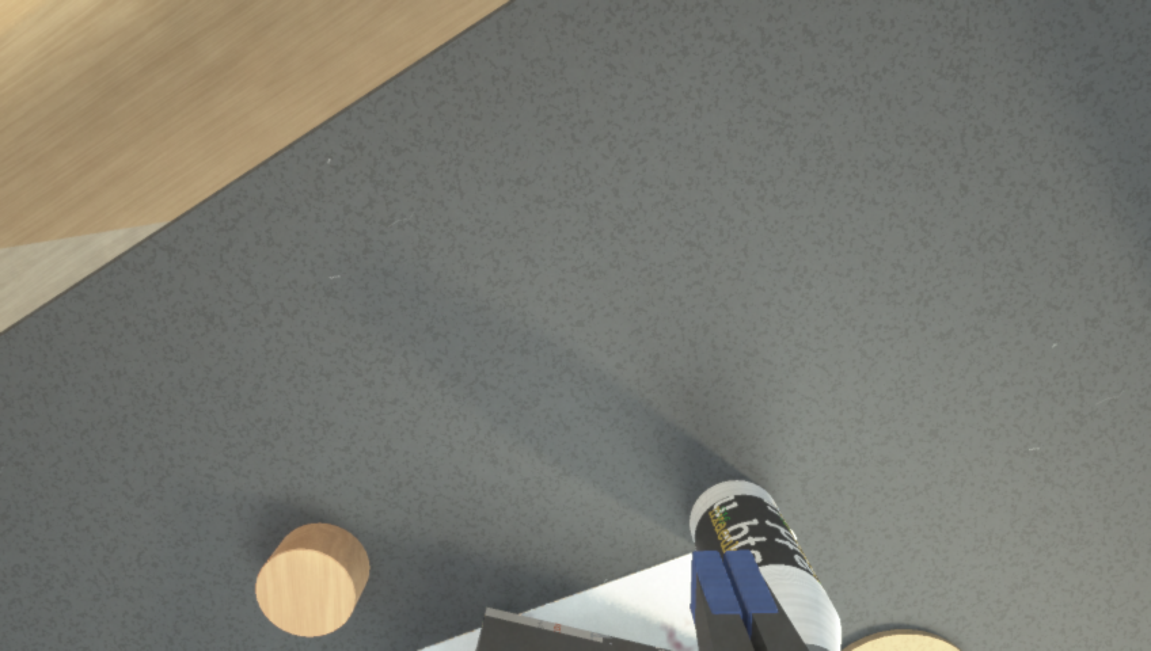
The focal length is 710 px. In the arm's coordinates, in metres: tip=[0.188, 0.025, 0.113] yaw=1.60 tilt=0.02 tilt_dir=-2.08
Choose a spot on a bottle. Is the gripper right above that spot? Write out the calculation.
Bottle: at (775, 554)
Where the gripper would land: (654, 382)
Offset right in the image ≈ 0.042 m
Offset up in the image ≈ -0.050 m
Image right, in the arm's axes = (cos(yaw), sin(yaw)) = (cos(1.60), sin(1.60)) = (-0.029, 1.000)
Image up, in the arm's axes = (-sin(yaw), cos(yaw)) = (-1.000, -0.029)
Move = offset right * image right + offset up * image up = 0.042 * (-0.029, 1.000) + (-0.050) * (-1.000, -0.029) = (0.049, 0.043) m
Target = tip + move = (0.188, 0.025) + (0.049, 0.043) = (0.237, 0.068) m
Distance to move = sqrt(0.049^2 + 0.043^2) = 0.065 m
Lined up (within 0.02 m)? 0.065 >= 0.02, so no
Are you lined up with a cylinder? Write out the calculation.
Cylinder: at (312, 579)
Where the gripper would land: (654, 382)
Offset right in the image ≈ -0.161 m
Offset up in the image ≈ -0.086 m
Image right, in the arm's axes = (cos(yaw), sin(yaw)) = (cos(1.60), sin(1.60)) = (-0.029, 1.000)
Image up, in the arm's axes = (-sin(yaw), cos(yaw)) = (-1.000, -0.029)
Move = offset right * image right + offset up * image up = -0.161 * (-0.029, 1.000) + (-0.086) * (-1.000, -0.029) = (0.091, -0.159) m
Target = tip + move = (0.188, 0.025) + (0.091, -0.159) = (0.279, -0.134) m
Distance to move = sqrt(0.091^2 + (-0.159)^2) = 0.183 m
Lined up (within 0.02 m)? 0.183 >= 0.02, so no
